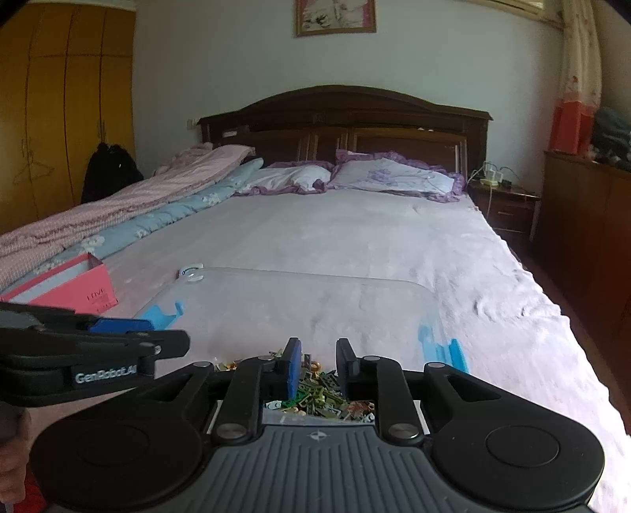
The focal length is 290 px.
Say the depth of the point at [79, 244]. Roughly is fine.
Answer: 0.7 m
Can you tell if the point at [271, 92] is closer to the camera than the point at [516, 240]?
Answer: no
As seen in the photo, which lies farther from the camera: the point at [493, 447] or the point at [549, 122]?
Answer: the point at [549, 122]
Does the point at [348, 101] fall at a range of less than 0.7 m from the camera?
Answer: no
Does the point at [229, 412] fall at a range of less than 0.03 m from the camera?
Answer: no
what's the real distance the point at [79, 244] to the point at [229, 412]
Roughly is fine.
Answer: 1.0 m
